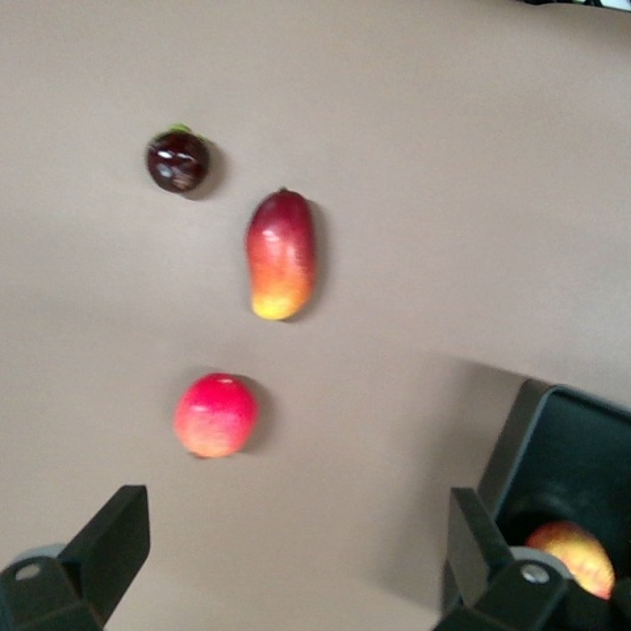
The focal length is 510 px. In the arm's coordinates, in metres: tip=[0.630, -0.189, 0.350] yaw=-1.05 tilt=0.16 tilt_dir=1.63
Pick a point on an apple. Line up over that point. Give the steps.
Apple: at (216, 413)
Spot straight below the gripper: (370, 377)
Gap right in the picture ≈ -0.138 m
Gap up in the picture ≈ -0.026 m
Picture right, in the arm's axes = (cos(yaw), sin(yaw)) = (cos(-1.05), sin(-1.05)) = (0.498, -0.867)
Picture up, in the arm's axes = (-sin(yaw), cos(yaw)) = (0.867, 0.498)
Move = gap right × picture right + gap up × picture up = -0.138 × (0.498, -0.867) + (-0.026) × (0.867, 0.498) = (-0.091, 0.107) m
Goal = tip + move = (0.630, -0.189) + (-0.091, 0.107) = (0.539, -0.082) m
Distance to move = √((-0.091)² + 0.107²) = 0.140 m
Lined up already (within 0.02 m)? 0.140 ≥ 0.02, so no
